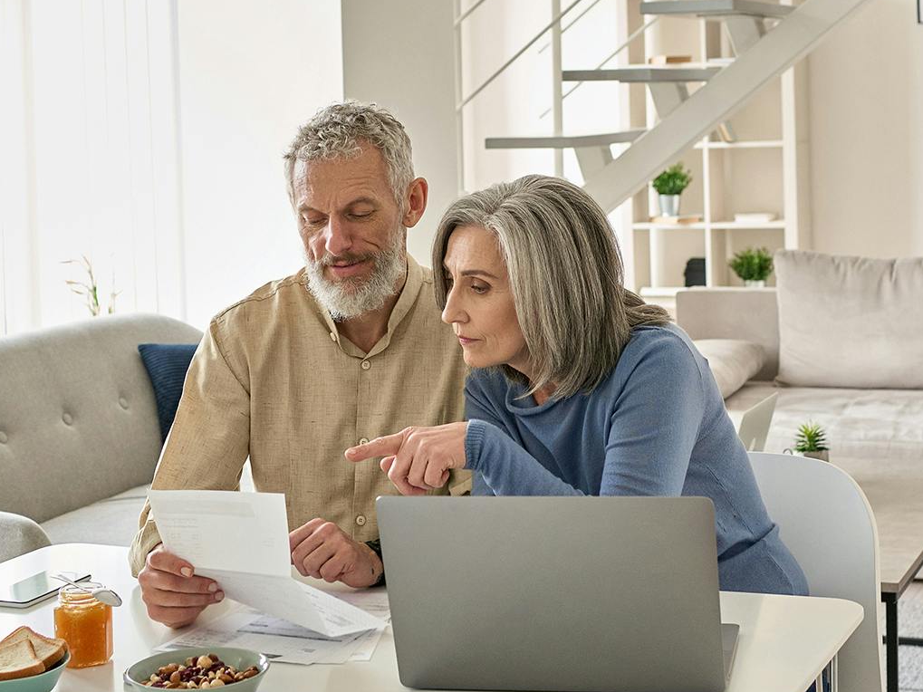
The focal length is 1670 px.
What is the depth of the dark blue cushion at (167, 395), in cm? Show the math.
Edge pixels: (165, 343), (165, 442)
Physical span ≈ 26.0 cm
Span in pixels = 442 - 343 = 99 px
Distance = focal length · physical span / span in pixels = 1670 · 26.0 / 99 = 438.6 cm
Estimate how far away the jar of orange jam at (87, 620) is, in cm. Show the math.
Edge pixels: (87, 581), (87, 668)
Physical span ≈ 8.9 cm
Span in pixels = 668 - 581 = 87 px
Distance = focal length · physical span / span in pixels = 1670 · 8.9 / 87 = 170.8 cm
